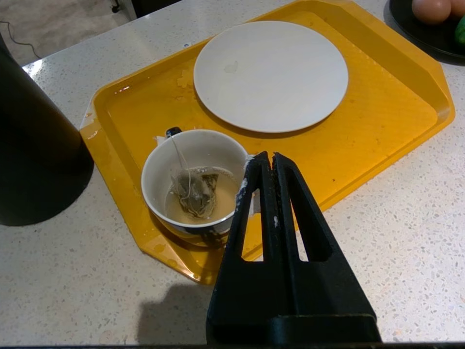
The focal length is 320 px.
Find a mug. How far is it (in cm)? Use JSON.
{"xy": [209, 149], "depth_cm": 28.4}
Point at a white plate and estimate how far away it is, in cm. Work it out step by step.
Position in the image: (272, 73)
Opposite edges: (193, 77), (348, 77)
Size in the image = 348 - 193 = 155 px
Real size ≈ 20.0 cm
Distance = focal length * real size / size in the image = 320 * 20.0 / 155 = 41.3 cm
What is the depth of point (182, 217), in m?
0.294
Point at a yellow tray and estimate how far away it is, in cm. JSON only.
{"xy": [395, 109], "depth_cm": 40.6}
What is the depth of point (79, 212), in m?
0.339
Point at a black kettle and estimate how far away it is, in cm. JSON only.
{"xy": [11, 161], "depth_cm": 26.6}
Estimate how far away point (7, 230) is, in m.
0.329
